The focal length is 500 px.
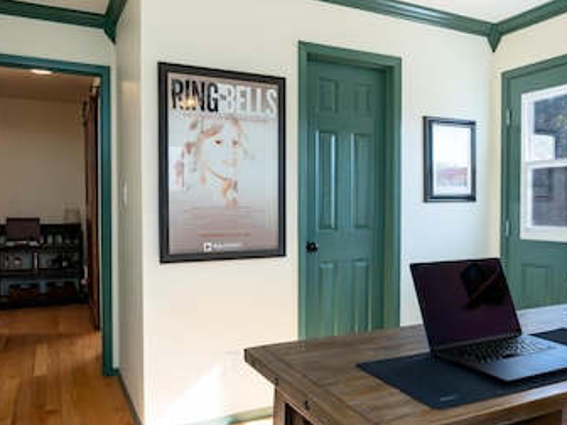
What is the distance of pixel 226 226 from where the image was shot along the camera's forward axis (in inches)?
109

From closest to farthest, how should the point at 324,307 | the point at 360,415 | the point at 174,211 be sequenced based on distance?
1. the point at 360,415
2. the point at 174,211
3. the point at 324,307

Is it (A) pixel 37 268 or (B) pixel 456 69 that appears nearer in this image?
(B) pixel 456 69

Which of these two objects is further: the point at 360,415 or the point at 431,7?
the point at 431,7

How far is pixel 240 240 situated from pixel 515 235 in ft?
6.58

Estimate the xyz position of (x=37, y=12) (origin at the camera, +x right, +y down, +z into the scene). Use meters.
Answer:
(-1.58, -1.29, 3.34)

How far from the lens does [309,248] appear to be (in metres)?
3.11

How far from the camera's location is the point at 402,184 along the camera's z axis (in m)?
3.32

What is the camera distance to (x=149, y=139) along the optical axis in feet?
8.68

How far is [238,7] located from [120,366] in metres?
2.54

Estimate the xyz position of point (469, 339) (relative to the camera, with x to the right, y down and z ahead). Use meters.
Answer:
(0.54, 0.37, 1.42)

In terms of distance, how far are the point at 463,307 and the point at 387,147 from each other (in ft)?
6.66

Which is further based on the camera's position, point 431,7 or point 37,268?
point 37,268

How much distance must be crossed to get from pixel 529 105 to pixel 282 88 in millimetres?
1770

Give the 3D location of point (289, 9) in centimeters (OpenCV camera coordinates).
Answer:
(4, -118, 294)

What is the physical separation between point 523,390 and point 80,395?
3.01 m

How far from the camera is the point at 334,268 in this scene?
3226 millimetres

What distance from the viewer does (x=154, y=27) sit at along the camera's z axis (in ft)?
8.63

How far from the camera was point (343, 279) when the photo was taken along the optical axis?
3.25m

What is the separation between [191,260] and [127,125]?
3.26 feet

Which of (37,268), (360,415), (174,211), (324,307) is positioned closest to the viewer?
(360,415)

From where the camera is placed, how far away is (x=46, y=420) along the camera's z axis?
2.94m

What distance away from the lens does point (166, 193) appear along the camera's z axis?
2.65 metres
